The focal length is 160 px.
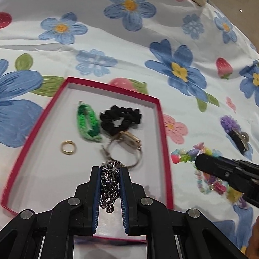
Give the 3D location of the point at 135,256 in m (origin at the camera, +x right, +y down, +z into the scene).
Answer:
(0.012, 0.136, 0.129)

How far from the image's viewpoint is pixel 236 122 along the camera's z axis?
45.4 cm

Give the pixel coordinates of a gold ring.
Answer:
[68, 147]

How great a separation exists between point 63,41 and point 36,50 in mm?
80

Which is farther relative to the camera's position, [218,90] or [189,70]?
[218,90]

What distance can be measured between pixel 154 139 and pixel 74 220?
0.25 metres

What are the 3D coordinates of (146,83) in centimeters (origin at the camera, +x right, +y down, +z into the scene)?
(4.7, -12.1, 40.0)

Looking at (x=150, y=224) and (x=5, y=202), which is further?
(x=5, y=202)

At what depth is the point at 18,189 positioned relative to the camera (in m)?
0.15

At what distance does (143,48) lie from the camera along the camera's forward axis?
49.0 cm

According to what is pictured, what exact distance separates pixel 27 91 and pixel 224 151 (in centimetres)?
48.3

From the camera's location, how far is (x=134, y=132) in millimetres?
297

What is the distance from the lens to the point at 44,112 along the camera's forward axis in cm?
23.1

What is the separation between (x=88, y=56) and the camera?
0.38 metres

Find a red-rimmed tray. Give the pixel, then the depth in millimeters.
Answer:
(164, 142), 272 millimeters

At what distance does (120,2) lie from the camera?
1.220 ft

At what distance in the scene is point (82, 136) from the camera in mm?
252

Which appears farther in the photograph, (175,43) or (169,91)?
(175,43)

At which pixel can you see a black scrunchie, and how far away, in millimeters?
[120,119], 286 millimeters

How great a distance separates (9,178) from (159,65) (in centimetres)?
51.5

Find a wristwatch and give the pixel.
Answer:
(126, 151)

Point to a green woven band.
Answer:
(88,123)

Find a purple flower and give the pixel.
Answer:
[230,124]
